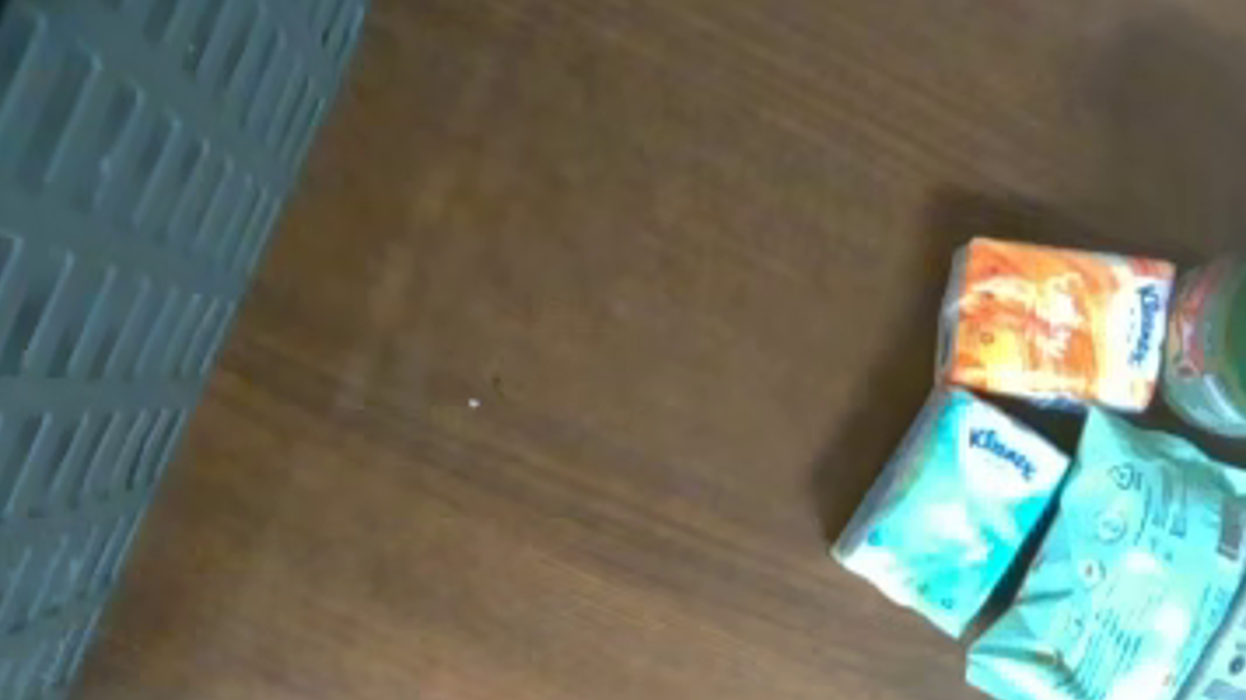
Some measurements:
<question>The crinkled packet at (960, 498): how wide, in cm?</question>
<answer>roughly 5 cm</answer>
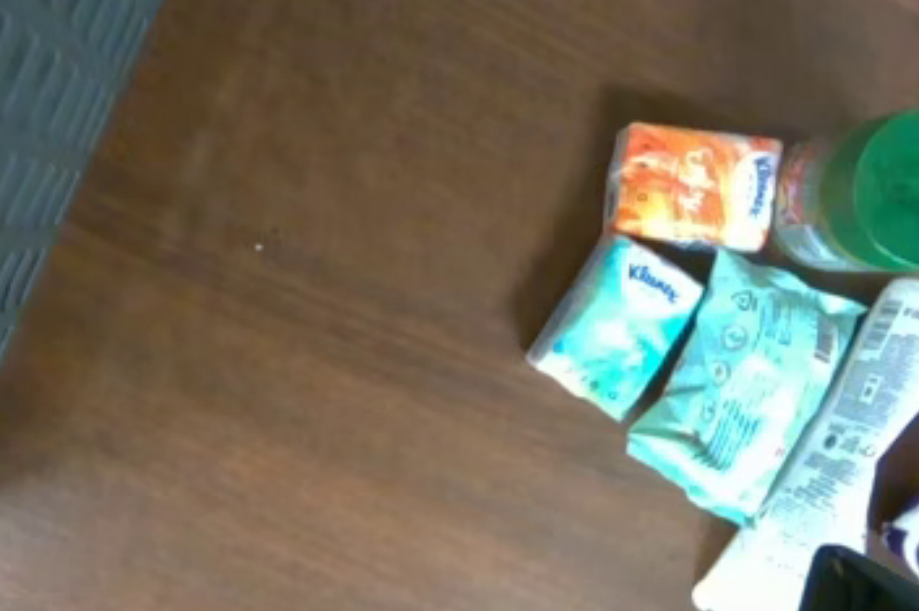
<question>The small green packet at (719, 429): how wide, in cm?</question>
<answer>roughly 6 cm</answer>
